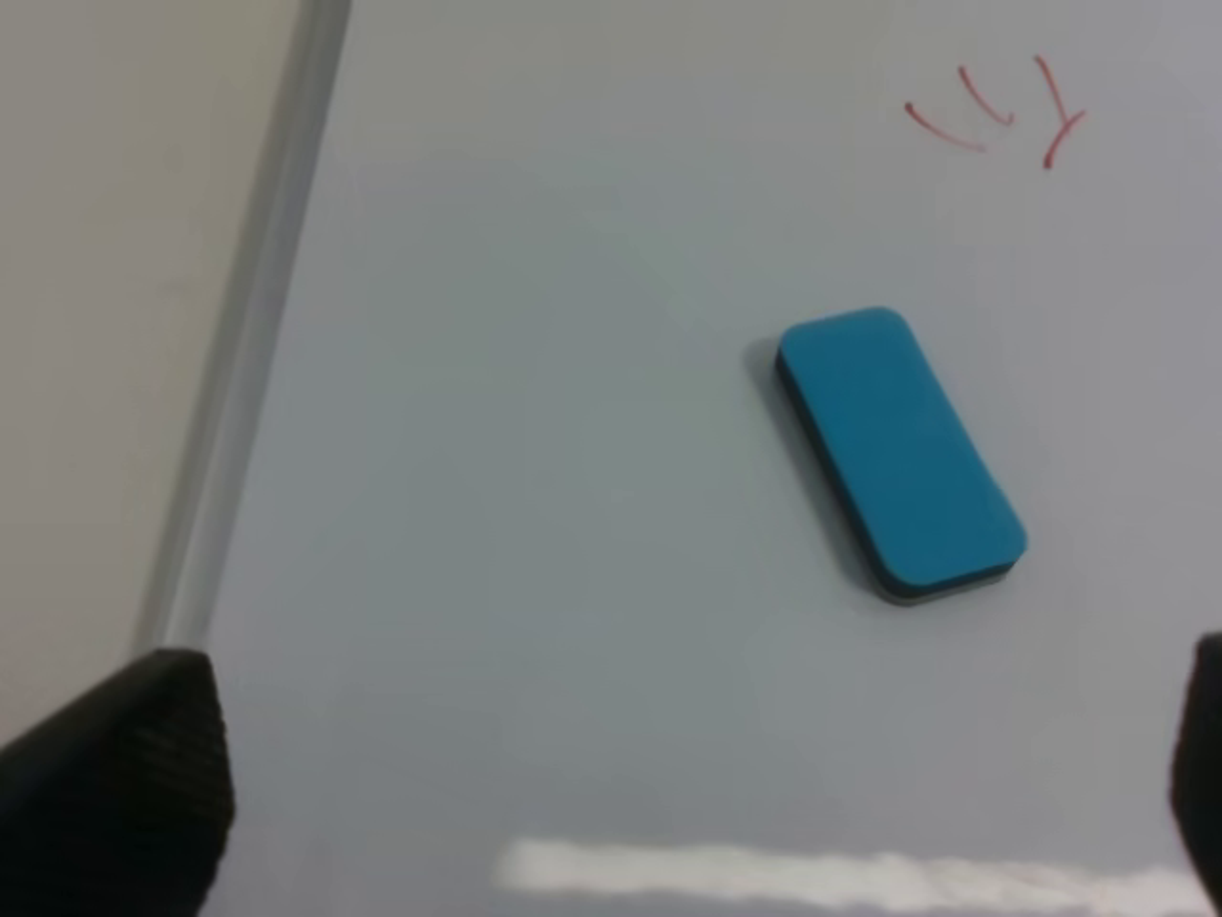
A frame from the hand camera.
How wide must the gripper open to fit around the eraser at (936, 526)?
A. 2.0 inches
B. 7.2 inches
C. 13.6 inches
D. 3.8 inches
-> A. 2.0 inches
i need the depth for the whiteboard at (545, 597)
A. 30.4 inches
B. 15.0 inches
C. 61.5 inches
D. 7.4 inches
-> B. 15.0 inches
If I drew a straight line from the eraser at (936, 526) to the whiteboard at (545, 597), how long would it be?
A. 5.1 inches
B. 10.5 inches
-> A. 5.1 inches
